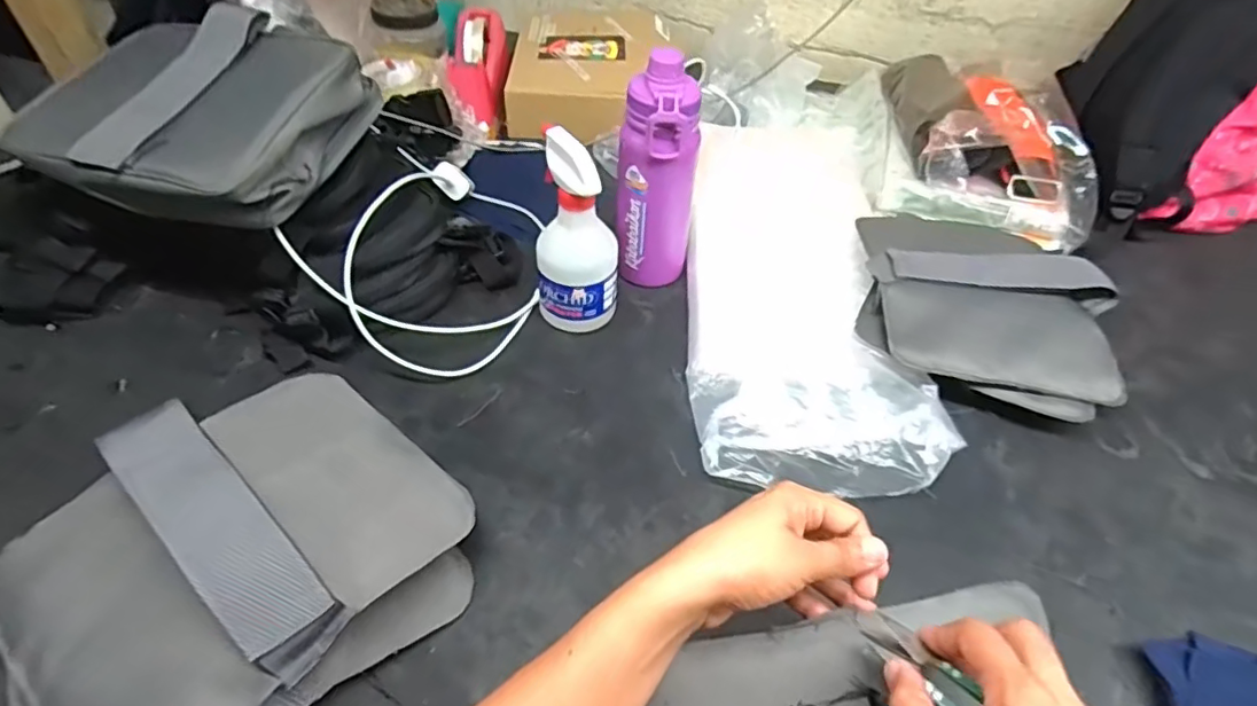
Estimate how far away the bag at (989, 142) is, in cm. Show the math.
Endpoints: (901, 145), (1087, 146)
True size ≈ 24.1 cm
Size in pixels = √((1087 − 901)² + (146 − 145)²) = 186 px
Focal length ≈ 660 px
Depth = focal length × true size / size in pixels = 660 × 24.1 / 186 = 85.5 cm
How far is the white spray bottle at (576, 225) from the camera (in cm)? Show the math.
Endpoints: (566, 129), (566, 332)
True size ≈ 19.4 cm
Size in pixels = 332 − 129 = 203 px
Depth = focal length × true size / size in pixels = 660 × 19.4 / 203 = 63.1 cm
